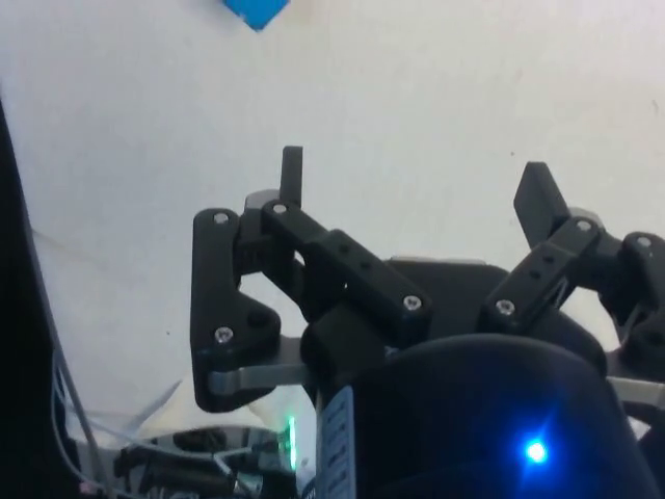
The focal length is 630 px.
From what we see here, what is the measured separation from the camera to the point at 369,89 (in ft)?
1.700

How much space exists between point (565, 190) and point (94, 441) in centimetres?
66.7

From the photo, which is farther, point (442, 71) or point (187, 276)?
point (187, 276)

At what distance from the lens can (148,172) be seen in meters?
0.561

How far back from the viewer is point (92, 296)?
2.177 feet

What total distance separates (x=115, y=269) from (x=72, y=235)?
0.056 meters

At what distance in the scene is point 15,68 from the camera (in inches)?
19.22

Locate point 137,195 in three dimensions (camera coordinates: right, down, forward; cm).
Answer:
(-17.9, -5.9, 57.8)

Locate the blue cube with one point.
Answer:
[255, 11]

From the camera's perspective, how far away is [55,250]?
617mm

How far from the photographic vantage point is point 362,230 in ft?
2.049

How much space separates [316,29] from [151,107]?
0.149m

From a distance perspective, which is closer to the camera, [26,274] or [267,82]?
[267,82]

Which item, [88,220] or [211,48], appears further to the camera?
[88,220]

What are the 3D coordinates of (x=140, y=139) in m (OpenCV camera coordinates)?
(-0.164, -0.102, 0.538)

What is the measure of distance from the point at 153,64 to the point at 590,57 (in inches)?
13.65

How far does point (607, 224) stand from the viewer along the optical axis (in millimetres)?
642

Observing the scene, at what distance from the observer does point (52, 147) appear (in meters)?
0.538
